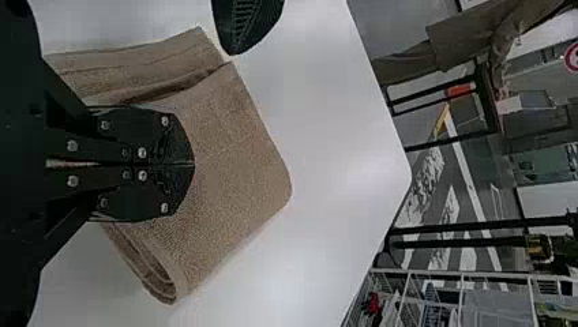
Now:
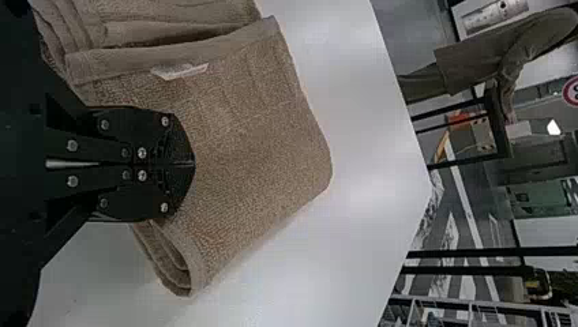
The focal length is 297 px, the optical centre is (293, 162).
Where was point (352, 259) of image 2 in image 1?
[323, 254]
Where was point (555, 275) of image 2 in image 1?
[557, 240]
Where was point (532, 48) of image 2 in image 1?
[522, 22]
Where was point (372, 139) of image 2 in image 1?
[346, 140]
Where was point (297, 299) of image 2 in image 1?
[270, 293]
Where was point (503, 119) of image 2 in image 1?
[494, 94]
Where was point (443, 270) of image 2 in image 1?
[443, 243]
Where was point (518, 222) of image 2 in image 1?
[521, 190]
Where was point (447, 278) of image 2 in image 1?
[447, 251]
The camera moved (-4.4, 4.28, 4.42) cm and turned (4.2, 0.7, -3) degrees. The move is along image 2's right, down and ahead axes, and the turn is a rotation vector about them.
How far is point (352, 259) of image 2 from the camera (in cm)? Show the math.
Match in image 1: (323, 254)
Lens distortion: small
Corrected for the turn = (323, 254) rotated by (-4.2, -0.7, 3) degrees = (315, 280)
Shift in x = 315 − 352 = -37 px
Pixels from centre = 315 − 293 = 22 px
Depth = (focal length × move right − pixels from centre × move ahead) ÷ shift = (297 × (-4.4) − 22 × 4.42) ÷ (-37) = (-1306.8 − 97.24) ÷ (-37) = -1404.04 ÷ (-37) = 37.9 cm
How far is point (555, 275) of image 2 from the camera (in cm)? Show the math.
Match in image 1: (557, 240)
Lens distortion: small
Corrected for the turn = (557, 240) rotated by (-4.2, -0.7, 3) degrees = (552, 277)
Shift in x = 552 − 555 = -3 px, too small to triangulate
Estimated depth ≈ 721.6 cm
